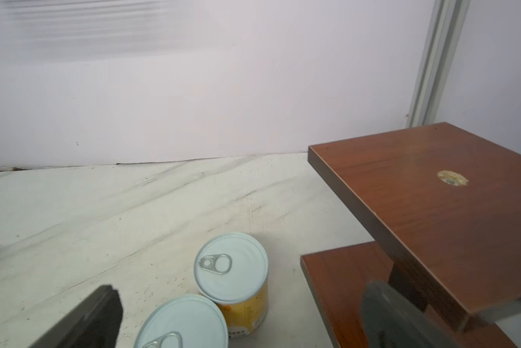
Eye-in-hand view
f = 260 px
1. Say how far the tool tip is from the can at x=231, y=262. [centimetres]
17.7
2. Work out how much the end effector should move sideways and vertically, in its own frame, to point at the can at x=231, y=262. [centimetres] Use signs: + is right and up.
(-0.9, -12.5)
